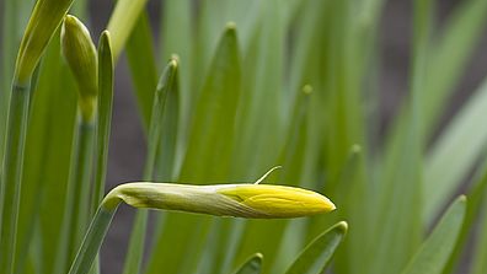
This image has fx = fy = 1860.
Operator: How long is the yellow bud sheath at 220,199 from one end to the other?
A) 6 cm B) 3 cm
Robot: A
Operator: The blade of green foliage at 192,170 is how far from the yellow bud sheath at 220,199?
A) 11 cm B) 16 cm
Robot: B
